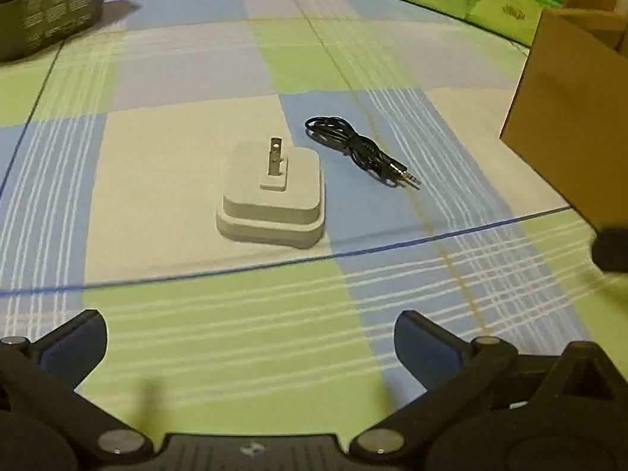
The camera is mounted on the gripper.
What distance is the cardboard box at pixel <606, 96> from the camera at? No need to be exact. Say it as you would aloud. Twenty-three centimetres
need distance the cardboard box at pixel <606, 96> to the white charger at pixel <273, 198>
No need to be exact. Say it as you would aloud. Twenty-five centimetres
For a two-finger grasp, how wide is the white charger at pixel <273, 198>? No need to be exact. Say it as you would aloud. Six centimetres
